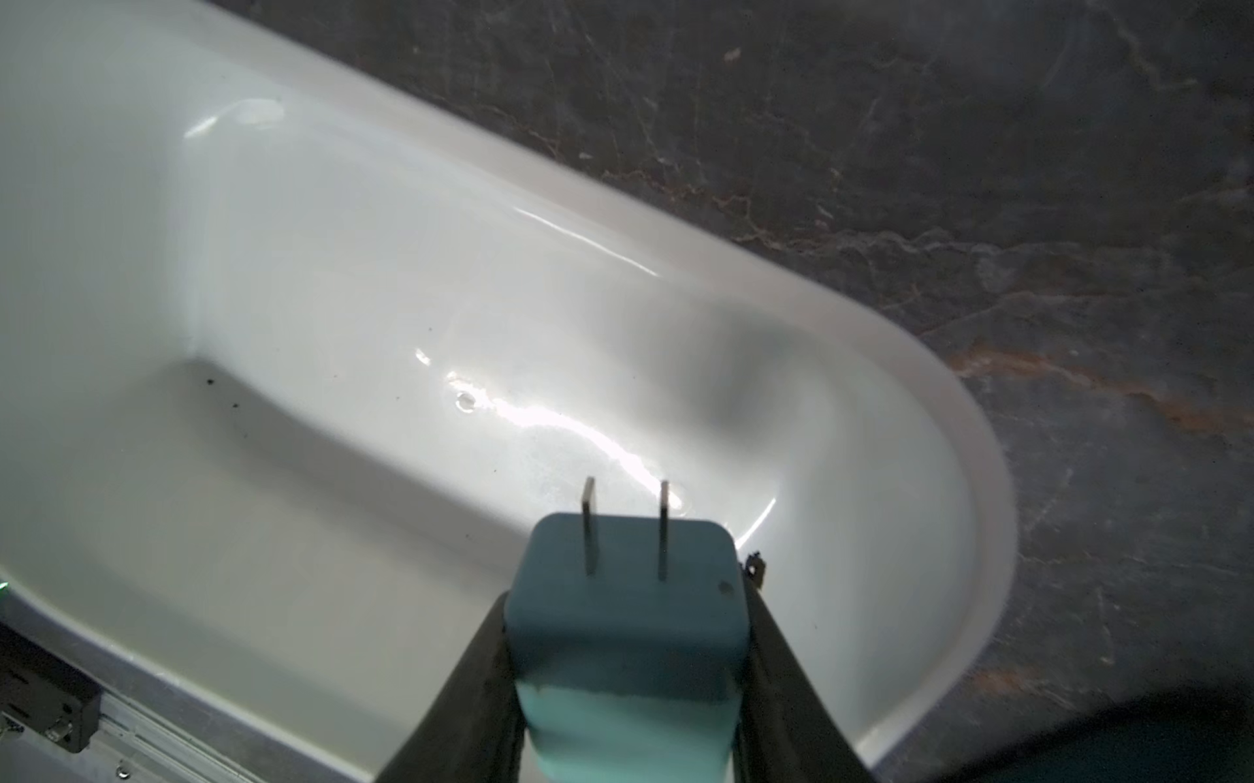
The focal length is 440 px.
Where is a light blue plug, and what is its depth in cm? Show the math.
Position in the image: (627, 609)
Edges: (507, 642), (750, 642)
Apparent span = 750 - 507 = 243 px
Physical span ≈ 4.1 cm
Distance from the camera = focal length · physical span / apparent span = 440 · 4.1 / 243 = 7.4 cm
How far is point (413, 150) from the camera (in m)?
0.13
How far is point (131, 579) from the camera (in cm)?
13.7
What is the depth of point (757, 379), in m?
0.13
